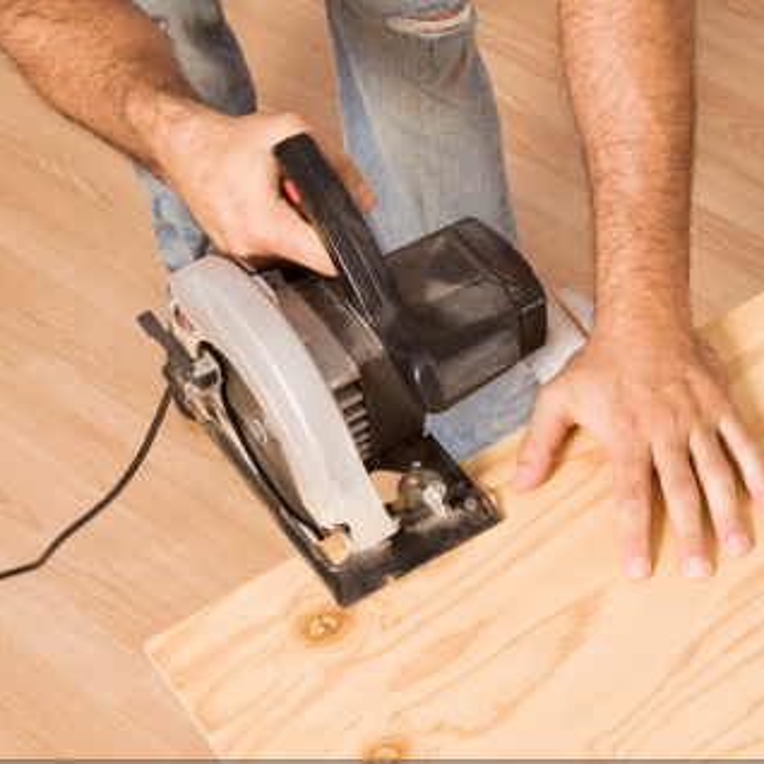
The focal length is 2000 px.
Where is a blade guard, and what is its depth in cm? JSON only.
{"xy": [282, 392], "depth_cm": 126.4}
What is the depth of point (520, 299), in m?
1.37
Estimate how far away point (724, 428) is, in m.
1.40
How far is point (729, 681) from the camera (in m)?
1.27
